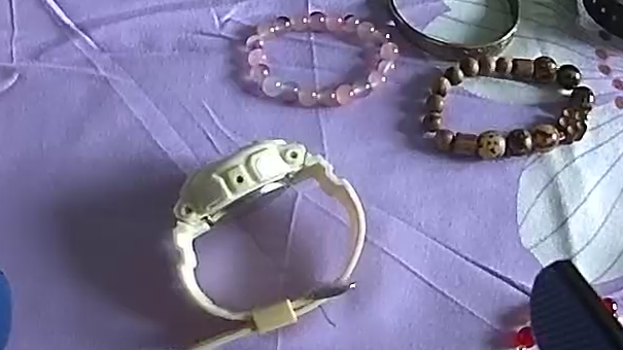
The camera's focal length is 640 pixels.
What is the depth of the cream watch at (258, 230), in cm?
20.7
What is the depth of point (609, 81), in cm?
25.3
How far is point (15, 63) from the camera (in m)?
0.273
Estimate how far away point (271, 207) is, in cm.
23.3
